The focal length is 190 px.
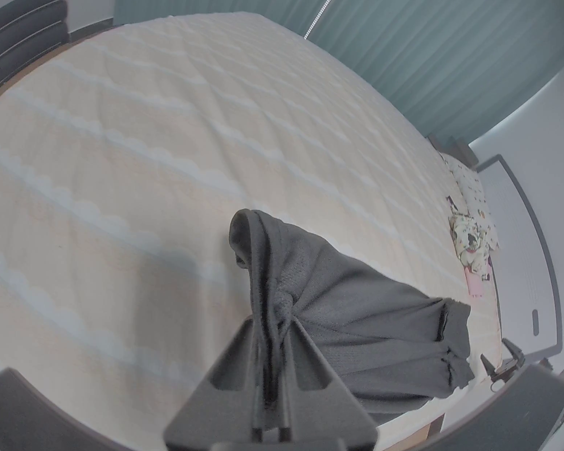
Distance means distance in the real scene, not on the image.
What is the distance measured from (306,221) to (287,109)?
0.658ft

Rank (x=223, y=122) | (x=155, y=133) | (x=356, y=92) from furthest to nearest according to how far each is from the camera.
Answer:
(x=356, y=92) > (x=223, y=122) > (x=155, y=133)

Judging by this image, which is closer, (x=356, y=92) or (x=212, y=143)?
(x=212, y=143)

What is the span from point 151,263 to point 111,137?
0.132m

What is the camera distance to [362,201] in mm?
274

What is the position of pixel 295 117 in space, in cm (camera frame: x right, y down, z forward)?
(2.4, -17.5, 27.9)

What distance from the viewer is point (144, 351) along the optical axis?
91mm

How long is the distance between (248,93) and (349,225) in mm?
244

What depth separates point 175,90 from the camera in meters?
0.184

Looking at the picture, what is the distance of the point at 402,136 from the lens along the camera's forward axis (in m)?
0.648

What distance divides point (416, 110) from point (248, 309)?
1.866 m

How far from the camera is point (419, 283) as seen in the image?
0.281 meters

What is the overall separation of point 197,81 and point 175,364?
320 mm

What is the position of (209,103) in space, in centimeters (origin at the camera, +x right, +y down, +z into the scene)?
(-8.9, -15.3, 20.0)

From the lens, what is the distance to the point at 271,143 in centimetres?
22.2

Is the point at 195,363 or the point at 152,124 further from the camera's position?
the point at 152,124

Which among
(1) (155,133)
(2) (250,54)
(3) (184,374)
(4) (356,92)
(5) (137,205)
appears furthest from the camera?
(4) (356,92)

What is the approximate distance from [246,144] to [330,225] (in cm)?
13.4

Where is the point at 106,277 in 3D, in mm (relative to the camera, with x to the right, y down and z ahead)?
(-118, 37, 95)

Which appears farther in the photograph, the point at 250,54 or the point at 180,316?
the point at 250,54

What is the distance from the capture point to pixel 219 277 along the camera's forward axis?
136 millimetres

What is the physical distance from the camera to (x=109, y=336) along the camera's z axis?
0.270ft

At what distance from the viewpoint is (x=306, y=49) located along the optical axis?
1.961 feet
